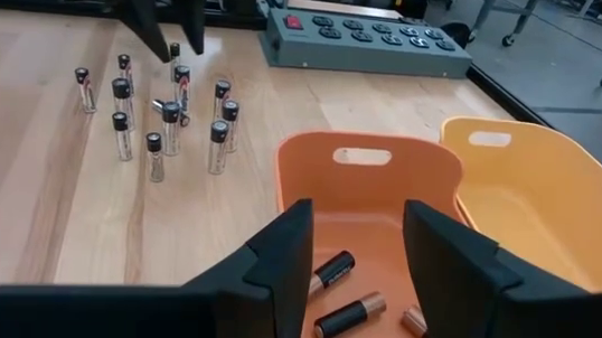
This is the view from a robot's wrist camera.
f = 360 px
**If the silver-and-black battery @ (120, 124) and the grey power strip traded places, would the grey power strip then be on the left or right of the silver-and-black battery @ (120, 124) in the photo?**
left

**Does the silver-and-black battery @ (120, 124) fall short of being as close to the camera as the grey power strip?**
no

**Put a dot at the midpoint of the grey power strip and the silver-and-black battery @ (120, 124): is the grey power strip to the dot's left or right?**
right

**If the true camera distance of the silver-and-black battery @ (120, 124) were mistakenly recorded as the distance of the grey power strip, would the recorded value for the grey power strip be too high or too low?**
too low

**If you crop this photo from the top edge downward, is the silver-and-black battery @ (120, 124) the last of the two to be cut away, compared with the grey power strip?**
yes

